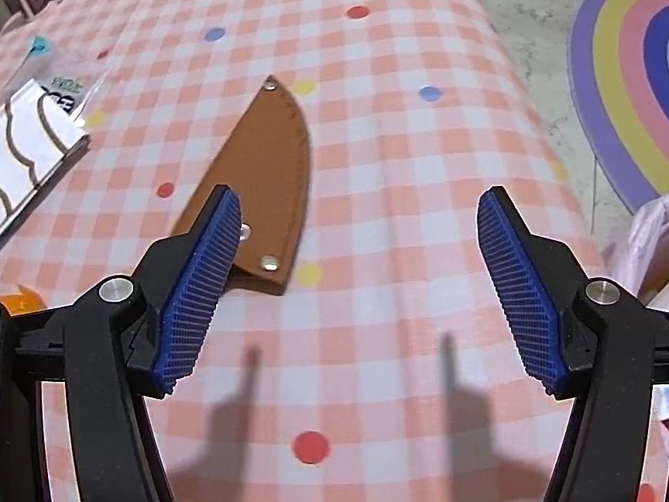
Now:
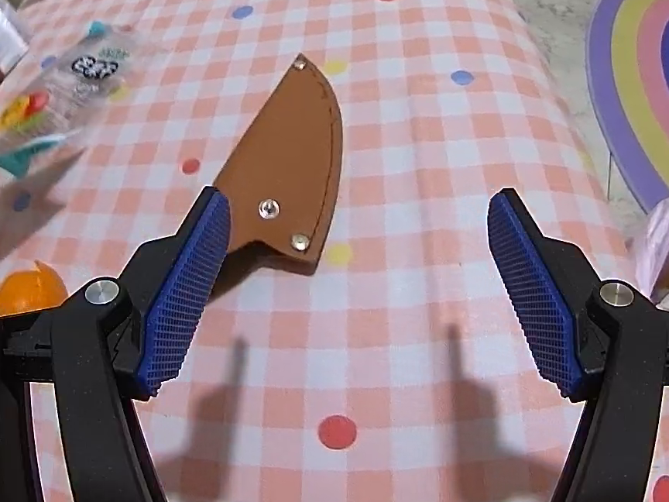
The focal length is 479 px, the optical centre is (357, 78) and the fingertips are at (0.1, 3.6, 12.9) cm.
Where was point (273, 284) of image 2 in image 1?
[244, 304]
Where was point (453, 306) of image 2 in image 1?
[420, 322]
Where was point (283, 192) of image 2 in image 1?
[252, 214]
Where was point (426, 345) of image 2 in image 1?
[394, 361]
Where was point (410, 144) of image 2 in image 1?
[378, 162]
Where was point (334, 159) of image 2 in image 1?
[302, 180]
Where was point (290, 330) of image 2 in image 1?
[262, 349]
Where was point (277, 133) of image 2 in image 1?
[248, 155]
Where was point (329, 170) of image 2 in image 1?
[298, 190]
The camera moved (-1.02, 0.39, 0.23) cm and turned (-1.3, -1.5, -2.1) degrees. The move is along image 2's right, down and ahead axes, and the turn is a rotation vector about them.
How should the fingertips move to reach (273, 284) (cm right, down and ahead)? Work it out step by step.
In image 1: (244, 304)
Lens distortion: too large to triangulate
Depth ≈ 17.0 cm
Right of the camera ≈ -3.3 cm
Down from the camera ≈ 7.9 cm
From the fingertips = (right, down, depth) - fingertips = (-3.3, 7.9, 17.0) - (0.1, 3.6, 12.9) = (-3.4, 4.3, 4.1) cm
Would closing now pinch that exact spot? no
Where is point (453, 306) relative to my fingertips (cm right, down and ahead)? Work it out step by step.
In image 1: (420, 322)
Lens distortion: too large to triangulate
Depth ≈ 15.5 cm
Right of the camera ≈ 3.4 cm
Down from the camera ≈ 8.1 cm
From the fingertips = (right, down, depth) - fingertips = (3.4, 8.1, 15.5) - (0.1, 3.6, 12.9) = (3.3, 4.5, 2.6) cm
Would closing now pinch that exact spot? no
